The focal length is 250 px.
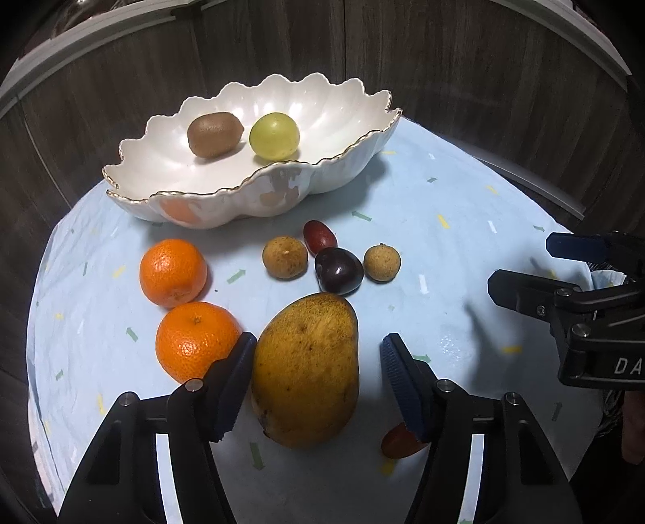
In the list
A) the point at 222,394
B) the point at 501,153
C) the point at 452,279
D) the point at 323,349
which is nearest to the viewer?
the point at 222,394

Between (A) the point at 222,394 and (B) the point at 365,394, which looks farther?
(B) the point at 365,394

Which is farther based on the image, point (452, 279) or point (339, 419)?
point (452, 279)

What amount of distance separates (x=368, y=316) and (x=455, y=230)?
0.102 m

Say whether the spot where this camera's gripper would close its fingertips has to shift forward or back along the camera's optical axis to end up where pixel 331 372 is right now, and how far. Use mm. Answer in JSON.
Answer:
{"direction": "back", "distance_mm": 40}

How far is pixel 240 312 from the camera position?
14.2cm

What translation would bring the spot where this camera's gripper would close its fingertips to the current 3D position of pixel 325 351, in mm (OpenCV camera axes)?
(3, -3, -34)

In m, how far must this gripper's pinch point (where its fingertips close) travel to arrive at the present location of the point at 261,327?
0.034

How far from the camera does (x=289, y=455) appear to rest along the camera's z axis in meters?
0.095

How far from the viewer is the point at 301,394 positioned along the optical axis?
0.274ft

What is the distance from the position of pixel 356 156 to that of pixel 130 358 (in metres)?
0.195

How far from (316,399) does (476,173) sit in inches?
10.38

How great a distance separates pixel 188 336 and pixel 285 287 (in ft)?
0.224

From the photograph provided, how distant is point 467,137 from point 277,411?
502mm

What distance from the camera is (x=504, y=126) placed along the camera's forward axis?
0.290 m

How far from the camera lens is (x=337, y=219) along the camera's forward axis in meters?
0.181

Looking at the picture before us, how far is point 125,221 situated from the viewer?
0.662 feet

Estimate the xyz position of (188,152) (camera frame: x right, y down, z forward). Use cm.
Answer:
(-15.8, -14.6, 24.4)

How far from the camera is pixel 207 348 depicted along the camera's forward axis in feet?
0.322

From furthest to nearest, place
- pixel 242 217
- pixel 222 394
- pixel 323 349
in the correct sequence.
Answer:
pixel 242 217 → pixel 323 349 → pixel 222 394

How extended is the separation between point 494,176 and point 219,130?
29.9 cm

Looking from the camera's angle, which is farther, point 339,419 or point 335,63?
point 335,63

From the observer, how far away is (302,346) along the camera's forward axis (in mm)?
97

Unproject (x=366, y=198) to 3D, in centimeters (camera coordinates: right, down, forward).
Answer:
(3.9, -6.2, 19.4)

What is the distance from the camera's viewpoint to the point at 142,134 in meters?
0.375

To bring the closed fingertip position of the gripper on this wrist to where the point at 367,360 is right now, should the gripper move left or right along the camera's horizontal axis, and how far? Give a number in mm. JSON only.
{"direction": "right", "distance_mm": 25}

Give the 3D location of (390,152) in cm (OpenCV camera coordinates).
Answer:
(7.8, -13.1, 23.7)
